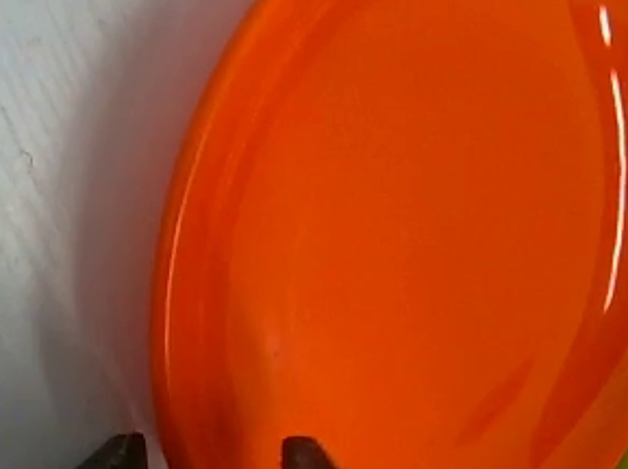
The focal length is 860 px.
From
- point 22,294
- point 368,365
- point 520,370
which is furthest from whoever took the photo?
point 520,370

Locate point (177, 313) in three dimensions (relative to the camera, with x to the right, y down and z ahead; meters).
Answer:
(-0.022, 0.013, 0.137)

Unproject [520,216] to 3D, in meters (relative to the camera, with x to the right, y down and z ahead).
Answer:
(0.044, -0.003, 0.191)

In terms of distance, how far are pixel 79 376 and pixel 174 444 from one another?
1.9 centimetres

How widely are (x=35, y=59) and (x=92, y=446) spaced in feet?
0.208

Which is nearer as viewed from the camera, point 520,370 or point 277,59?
point 277,59

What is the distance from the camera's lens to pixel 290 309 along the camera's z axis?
0.154 meters

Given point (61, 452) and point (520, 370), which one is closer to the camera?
point (61, 452)

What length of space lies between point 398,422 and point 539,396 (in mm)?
48

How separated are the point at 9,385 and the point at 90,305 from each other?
18mm

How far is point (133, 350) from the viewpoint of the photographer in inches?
5.63

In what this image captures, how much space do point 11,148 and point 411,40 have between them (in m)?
0.075

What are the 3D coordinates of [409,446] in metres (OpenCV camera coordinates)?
(0.020, 0.045, 0.181)

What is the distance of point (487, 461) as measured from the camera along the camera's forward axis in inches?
7.83

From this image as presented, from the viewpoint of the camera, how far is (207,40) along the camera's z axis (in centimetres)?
14.3

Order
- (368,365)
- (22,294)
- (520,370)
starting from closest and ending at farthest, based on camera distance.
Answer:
1. (22,294)
2. (368,365)
3. (520,370)

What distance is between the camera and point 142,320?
0.143 metres

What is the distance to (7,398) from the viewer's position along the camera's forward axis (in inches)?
5.12

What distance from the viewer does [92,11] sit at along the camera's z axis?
131 mm

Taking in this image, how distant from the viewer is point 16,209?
0.417 feet

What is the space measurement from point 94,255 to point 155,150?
2.0cm

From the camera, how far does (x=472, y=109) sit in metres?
0.175

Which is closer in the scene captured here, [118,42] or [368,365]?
[118,42]
